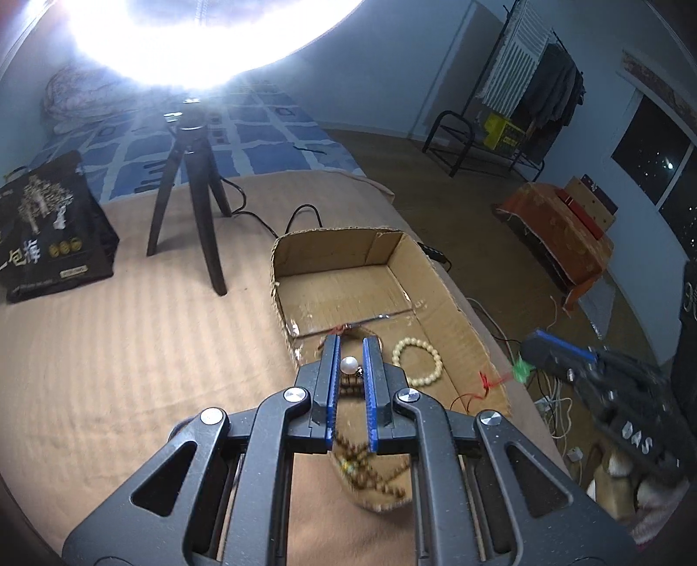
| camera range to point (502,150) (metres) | 1.699 |
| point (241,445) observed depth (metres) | 0.065 |
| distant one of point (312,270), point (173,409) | point (312,270) |
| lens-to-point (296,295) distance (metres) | 0.292 |
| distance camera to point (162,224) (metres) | 0.307 |
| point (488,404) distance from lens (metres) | 0.227 |
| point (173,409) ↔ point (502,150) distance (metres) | 2.317 |
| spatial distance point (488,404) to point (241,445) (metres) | 0.253 |
